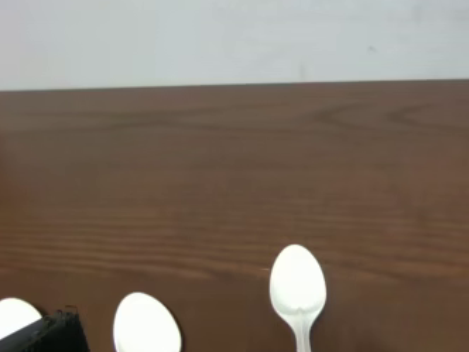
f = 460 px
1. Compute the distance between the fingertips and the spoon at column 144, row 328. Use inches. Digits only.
8.9
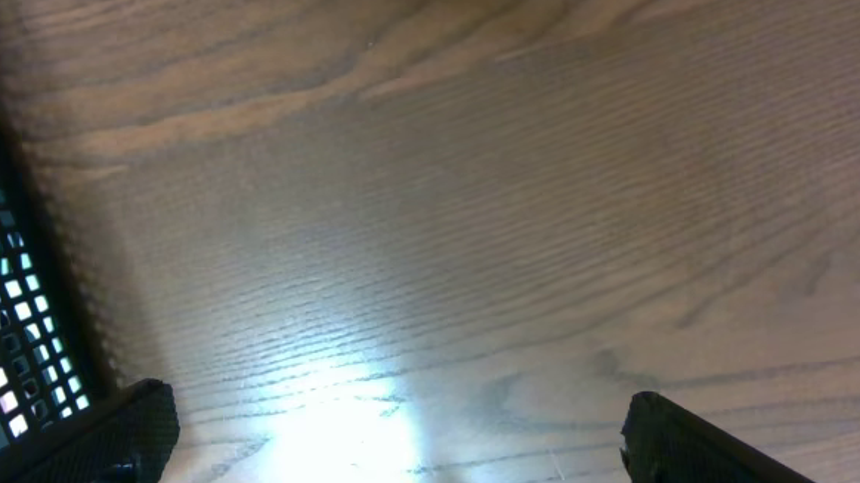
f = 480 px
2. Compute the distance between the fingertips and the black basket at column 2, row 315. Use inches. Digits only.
9.2
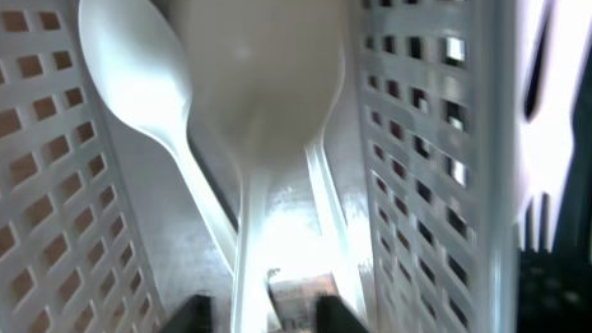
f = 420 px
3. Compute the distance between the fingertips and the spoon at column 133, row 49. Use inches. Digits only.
4.5
